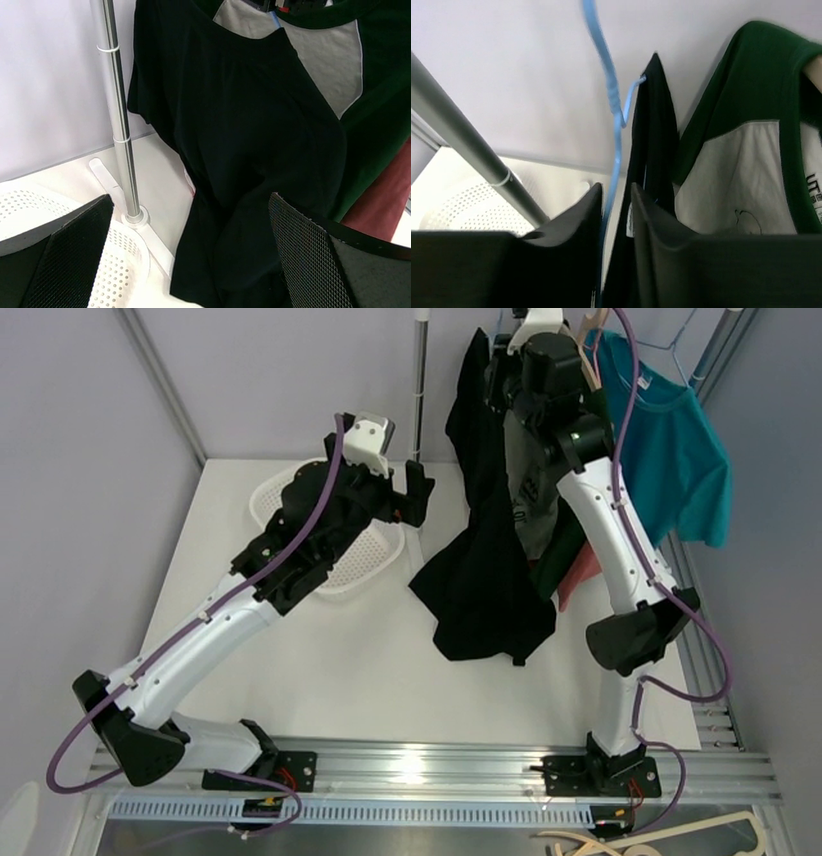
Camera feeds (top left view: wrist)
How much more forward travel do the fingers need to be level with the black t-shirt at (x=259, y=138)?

About 0.139 m, forward only.

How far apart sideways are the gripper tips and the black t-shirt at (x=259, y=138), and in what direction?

Approximately 0.079 m right.

